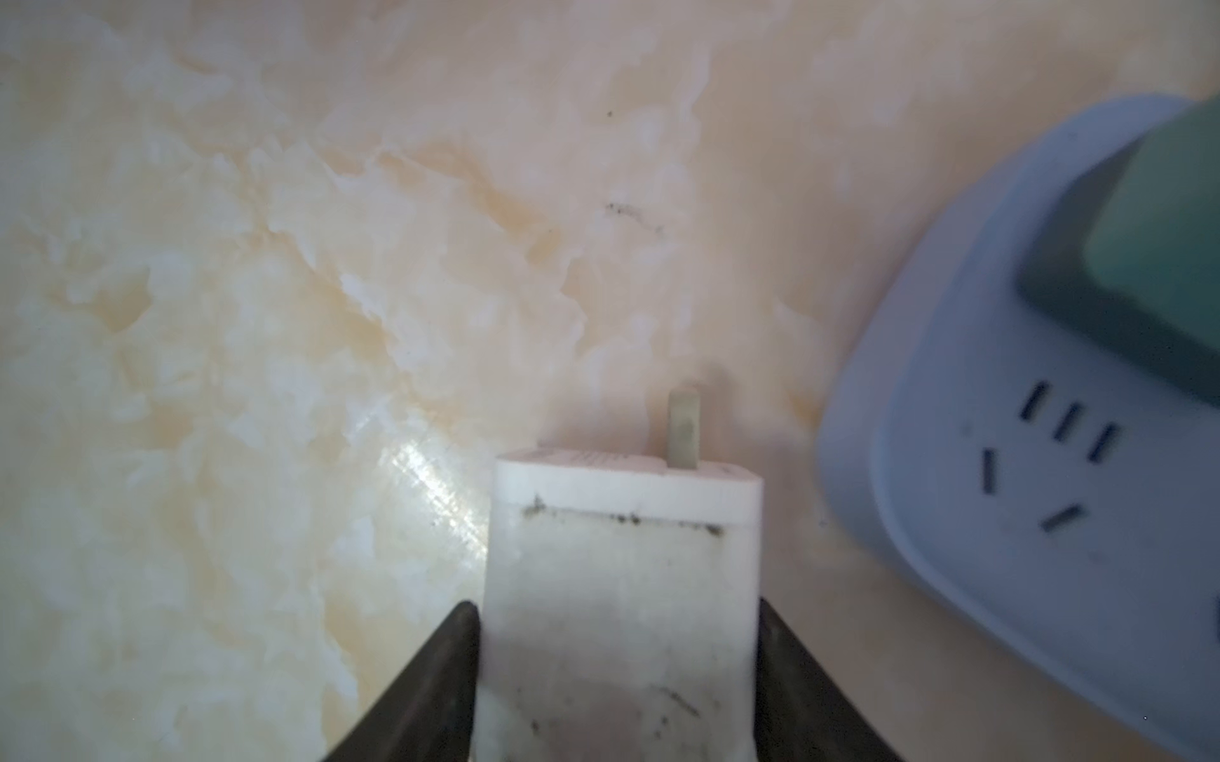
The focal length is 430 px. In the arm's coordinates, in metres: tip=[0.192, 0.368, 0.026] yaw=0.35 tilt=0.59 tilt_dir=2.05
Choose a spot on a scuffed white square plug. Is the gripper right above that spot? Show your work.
Scuffed white square plug: at (621, 595)
Going straight down, the gripper lands at: (608, 626)
Gap right in the image ≈ 0.005 m
Gap up in the image ≈ 0.013 m
Image right, in the arm's axes = (cos(yaw), sin(yaw)) = (cos(0.35), sin(0.35)) = (0.939, 0.343)
Image up, in the arm's axes = (-sin(yaw), cos(yaw)) = (-0.343, 0.939)
Move = gap right × image right + gap up × image up = 0.005 × (0.939, 0.343) + 0.013 × (-0.343, 0.939) = (0.000, 0.014) m
New position = tip + move = (0.192, 0.368) + (0.000, 0.014) = (0.192, 0.382) m
Length of the move = √(0.000² + 0.014²) = 0.014 m
Lined up (within 0.02 m)? 0.014 < 0.02, so yes
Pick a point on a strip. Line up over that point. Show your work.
Strip: at (1056, 461)
Going straight down, the gripper lands at: (608, 626)
Gap right in the image ≈ 0.082 m
Gap up in the image ≈ 0.035 m
Image right, in the arm's axes = (cos(yaw), sin(yaw)) = (cos(0.35), sin(0.35)) = (0.939, 0.343)
Image up, in the arm's axes = (-sin(yaw), cos(yaw)) = (-0.343, 0.939)
Move = gap right × image right + gap up × image up = 0.082 × (0.939, 0.343) + 0.035 × (-0.343, 0.939) = (0.065, 0.061) m
New position = tip + move = (0.192, 0.368) + (0.065, 0.061) = (0.257, 0.429) m
Length of the move = √(0.065² + 0.061²) = 0.089 m
Lined up to begin with (within 0.02 m)? 0.089 ≥ 0.02, so no
